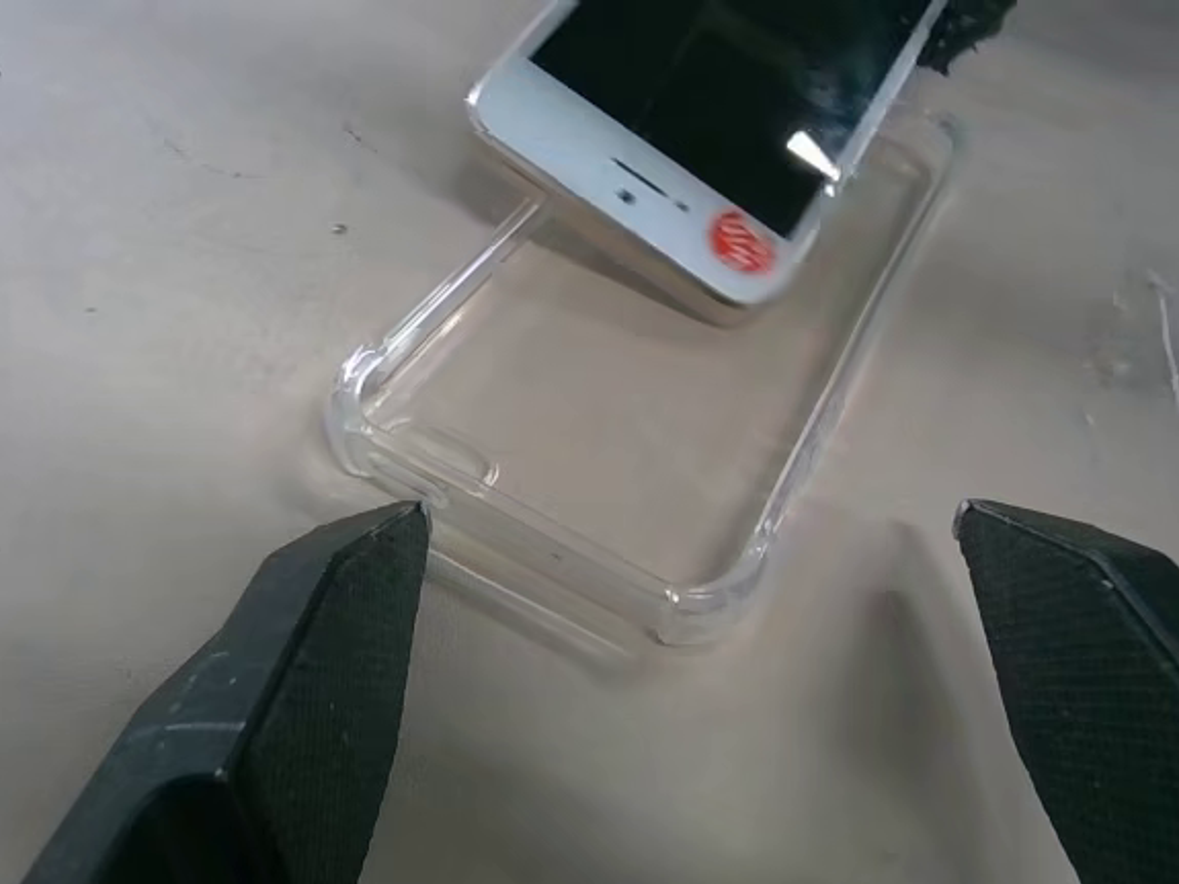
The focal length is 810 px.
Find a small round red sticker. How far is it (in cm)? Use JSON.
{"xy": [743, 247], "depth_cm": 12.5}
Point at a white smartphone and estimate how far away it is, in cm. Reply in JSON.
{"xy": [698, 128], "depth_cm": 13.0}
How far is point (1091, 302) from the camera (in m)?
0.144
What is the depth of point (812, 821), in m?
0.096
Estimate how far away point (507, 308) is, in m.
0.127
